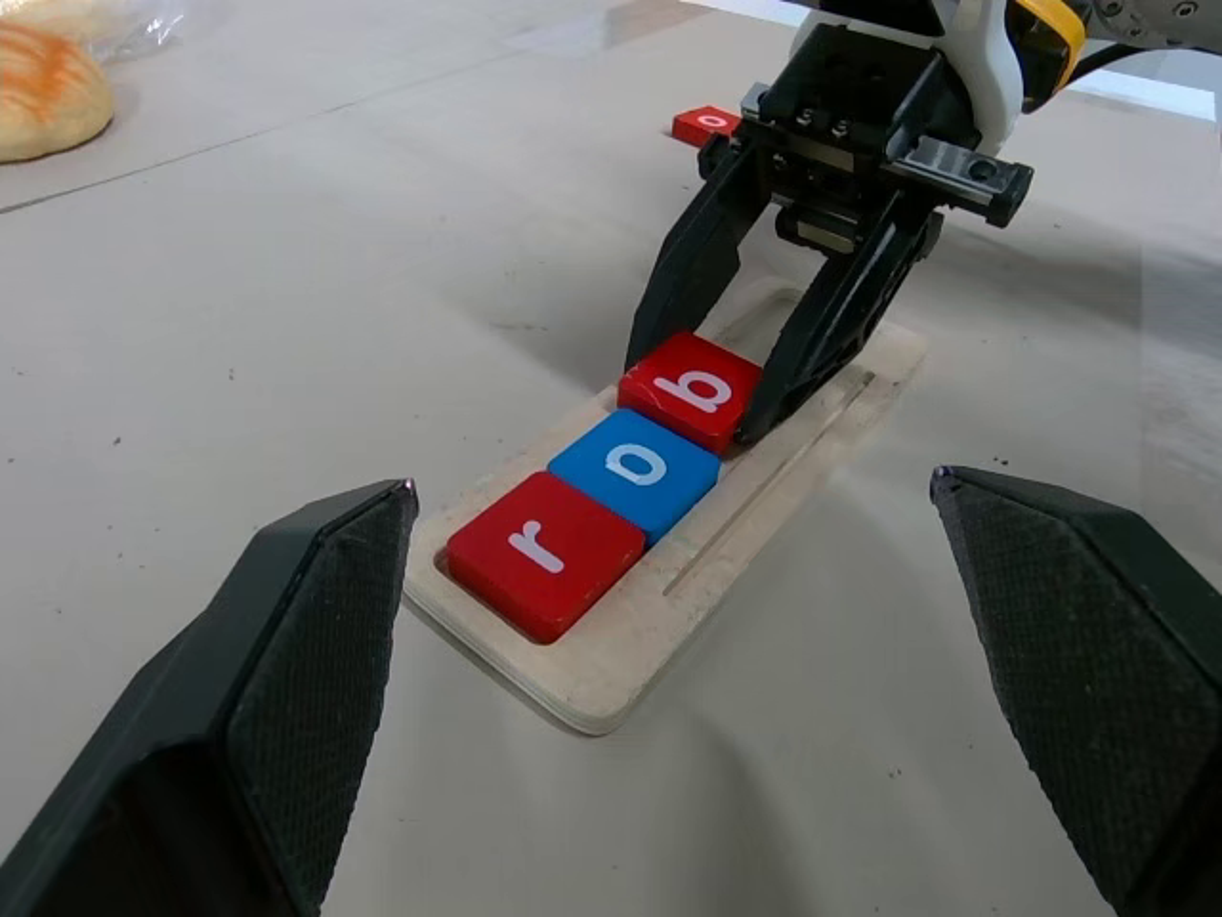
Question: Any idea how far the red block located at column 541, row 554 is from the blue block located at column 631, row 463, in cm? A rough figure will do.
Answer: Around 3cm.

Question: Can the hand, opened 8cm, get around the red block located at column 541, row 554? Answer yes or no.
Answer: yes

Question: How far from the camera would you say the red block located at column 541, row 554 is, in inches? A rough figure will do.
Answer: The depth is 6in.

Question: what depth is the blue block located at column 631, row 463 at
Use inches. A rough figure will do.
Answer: 7in or so.

